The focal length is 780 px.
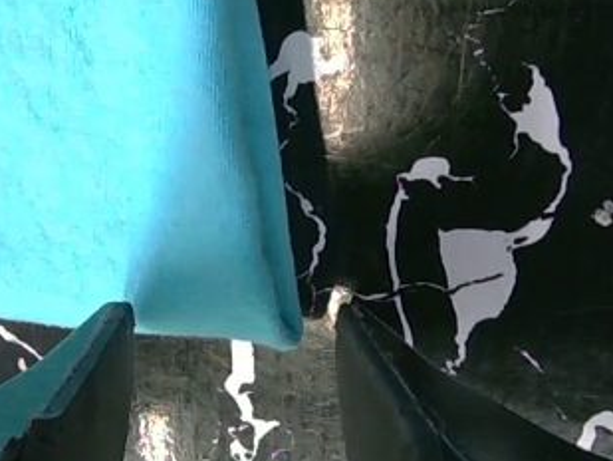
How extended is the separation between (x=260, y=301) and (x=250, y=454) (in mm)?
50

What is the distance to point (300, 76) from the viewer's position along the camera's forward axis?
0.14 metres

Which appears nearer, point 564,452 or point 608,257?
point 564,452

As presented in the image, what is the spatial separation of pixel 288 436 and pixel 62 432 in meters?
0.09

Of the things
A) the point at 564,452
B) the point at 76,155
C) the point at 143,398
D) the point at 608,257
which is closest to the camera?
the point at 564,452

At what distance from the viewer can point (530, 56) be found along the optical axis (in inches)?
4.85

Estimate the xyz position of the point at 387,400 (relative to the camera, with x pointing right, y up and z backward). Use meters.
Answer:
(0.011, -0.022, -0.104)

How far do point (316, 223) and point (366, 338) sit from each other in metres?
0.03

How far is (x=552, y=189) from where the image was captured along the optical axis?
129 mm

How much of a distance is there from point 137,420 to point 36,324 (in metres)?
0.04

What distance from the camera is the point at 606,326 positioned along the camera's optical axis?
0.13m

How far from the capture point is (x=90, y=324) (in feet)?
0.43

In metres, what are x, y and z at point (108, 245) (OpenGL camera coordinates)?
(-0.041, -0.003, -0.157)

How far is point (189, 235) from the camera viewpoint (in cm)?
14.5

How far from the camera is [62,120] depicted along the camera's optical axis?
5.98 inches

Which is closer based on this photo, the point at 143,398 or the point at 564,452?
the point at 564,452

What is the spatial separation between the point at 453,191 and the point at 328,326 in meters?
0.04

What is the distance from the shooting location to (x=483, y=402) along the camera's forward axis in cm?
9.8

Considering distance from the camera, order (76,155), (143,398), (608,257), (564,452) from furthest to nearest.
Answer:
1. (143,398)
2. (76,155)
3. (608,257)
4. (564,452)

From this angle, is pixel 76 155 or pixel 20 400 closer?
pixel 20 400

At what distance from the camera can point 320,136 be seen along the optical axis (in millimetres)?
142

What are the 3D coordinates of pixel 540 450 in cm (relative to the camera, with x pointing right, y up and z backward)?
(2.4, -2.2, -8.2)
